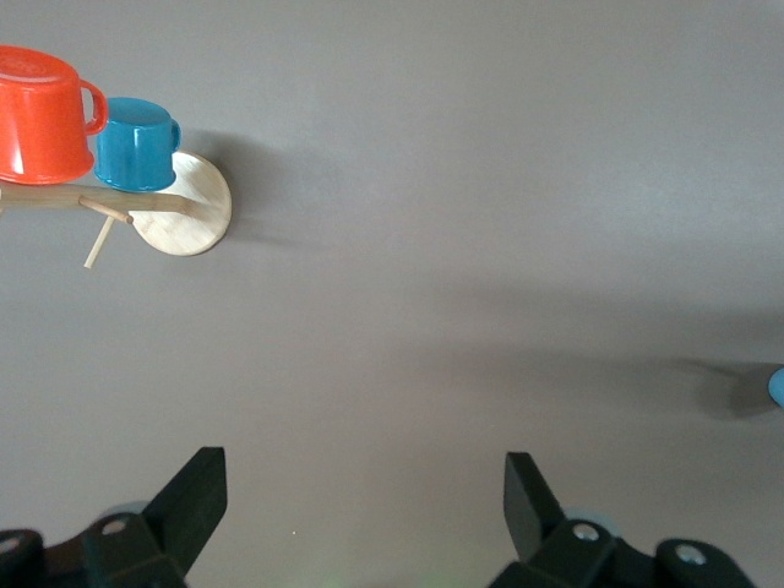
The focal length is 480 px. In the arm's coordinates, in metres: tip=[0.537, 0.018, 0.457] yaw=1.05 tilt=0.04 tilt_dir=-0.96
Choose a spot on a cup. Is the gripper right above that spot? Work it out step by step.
Cup: pixel (44, 131)
Spot straight below the gripper: (394, 303)
Error right in the picture ~ -0.232 m
Error up in the picture ~ 0.162 m
Picture right, in the arm's axes = (cos(yaw), sin(yaw)) = (cos(1.05), sin(1.05)) = (0.498, 0.867)
Picture up, in the arm's axes = (-sin(yaw), cos(yaw)) = (-0.867, 0.498)
Move = error right * picture right + error up * picture up = -0.232 * (0.498, 0.867) + 0.162 * (-0.867, 0.498) = (-0.256, -0.120) m
Goal = tip + move = (0.537, 0.018) + (-0.256, -0.120) = (0.281, -0.102) m
Length of the move = sqrt((-0.256)**2 + (-0.120)**2) = 0.283 m
Lined up (within 0.02 m)? 0.283 >= 0.02, so no
